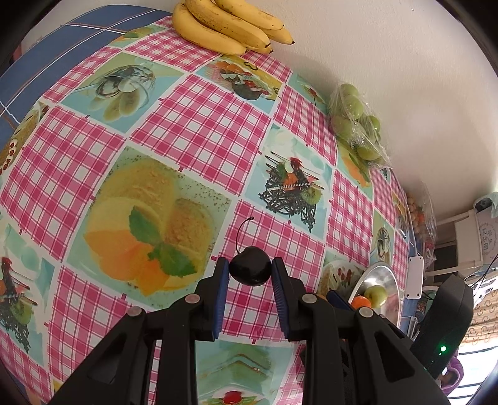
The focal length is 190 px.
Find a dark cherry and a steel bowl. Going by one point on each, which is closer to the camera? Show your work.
Dark cherry: at (249, 267), depth ≈ 11.8 cm
Steel bowl: at (379, 273), depth ≈ 24.9 cm
Comparison: 11.8 < 24.9
Closer: dark cherry
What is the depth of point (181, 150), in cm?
16.6
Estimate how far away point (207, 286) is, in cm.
8.9
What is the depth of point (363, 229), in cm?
27.8
